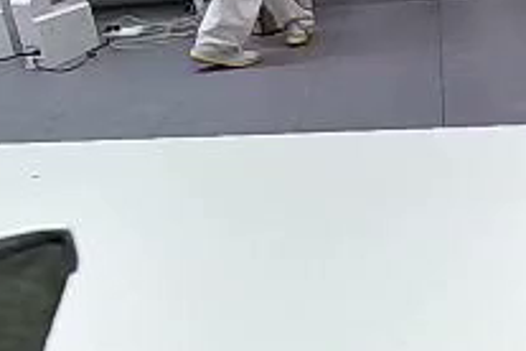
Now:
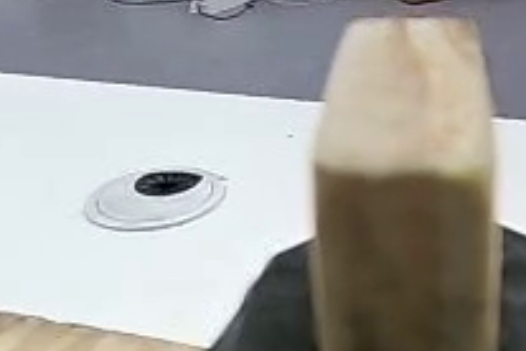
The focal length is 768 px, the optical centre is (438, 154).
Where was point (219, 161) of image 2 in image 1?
out of view
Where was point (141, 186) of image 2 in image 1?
out of view
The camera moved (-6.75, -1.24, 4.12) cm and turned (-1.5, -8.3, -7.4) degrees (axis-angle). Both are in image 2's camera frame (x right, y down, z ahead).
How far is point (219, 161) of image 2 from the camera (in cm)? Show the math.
In image 1: out of view, so can't triangulate
Depth ≈ 32.3 cm
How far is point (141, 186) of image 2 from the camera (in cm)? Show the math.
In image 1: out of view, so can't triangulate
Depth ≈ 30.8 cm
